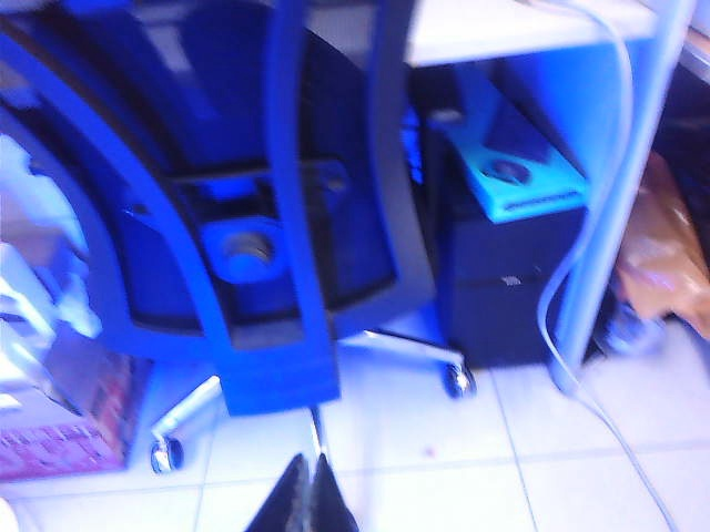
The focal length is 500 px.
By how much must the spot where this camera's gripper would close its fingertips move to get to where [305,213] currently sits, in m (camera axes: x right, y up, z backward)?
(-0.048, 0.089, -0.415)

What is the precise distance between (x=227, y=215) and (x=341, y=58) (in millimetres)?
188

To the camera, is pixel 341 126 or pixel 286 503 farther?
pixel 341 126

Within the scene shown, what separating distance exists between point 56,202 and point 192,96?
0.592 meters

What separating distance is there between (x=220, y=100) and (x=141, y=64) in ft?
0.221

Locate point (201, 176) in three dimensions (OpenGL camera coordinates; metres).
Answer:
(-0.153, 0.084, -0.484)

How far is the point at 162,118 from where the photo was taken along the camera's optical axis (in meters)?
0.456

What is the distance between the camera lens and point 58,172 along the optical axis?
49.4cm

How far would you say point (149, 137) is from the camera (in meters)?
0.456

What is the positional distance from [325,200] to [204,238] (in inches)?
5.22

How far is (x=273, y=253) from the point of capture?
534 mm

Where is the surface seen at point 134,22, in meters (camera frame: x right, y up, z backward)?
(-0.180, 0.192, -0.402)

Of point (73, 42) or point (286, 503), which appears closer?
point (286, 503)

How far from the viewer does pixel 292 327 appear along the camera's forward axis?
583 millimetres

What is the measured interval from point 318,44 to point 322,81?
0.033 meters

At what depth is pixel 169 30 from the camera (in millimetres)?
408

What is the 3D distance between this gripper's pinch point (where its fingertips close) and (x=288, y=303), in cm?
49.4

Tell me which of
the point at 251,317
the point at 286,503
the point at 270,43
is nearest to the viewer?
the point at 286,503

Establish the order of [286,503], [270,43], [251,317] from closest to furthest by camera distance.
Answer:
1. [286,503]
2. [270,43]
3. [251,317]

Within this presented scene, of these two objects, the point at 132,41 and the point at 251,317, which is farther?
the point at 251,317

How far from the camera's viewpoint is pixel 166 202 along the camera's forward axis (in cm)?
46.7

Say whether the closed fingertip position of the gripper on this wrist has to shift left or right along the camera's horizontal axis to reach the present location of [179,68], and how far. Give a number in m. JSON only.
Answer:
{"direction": "left", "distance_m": 0.145}

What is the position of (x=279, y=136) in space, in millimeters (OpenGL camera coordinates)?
(-74, 114, -451)

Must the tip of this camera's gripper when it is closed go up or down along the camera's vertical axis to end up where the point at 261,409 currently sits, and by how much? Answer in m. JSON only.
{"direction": "down", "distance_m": 0.137}

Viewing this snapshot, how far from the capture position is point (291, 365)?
59.6cm

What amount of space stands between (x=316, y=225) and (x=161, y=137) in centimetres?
17.9

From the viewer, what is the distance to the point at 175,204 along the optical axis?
47.9cm
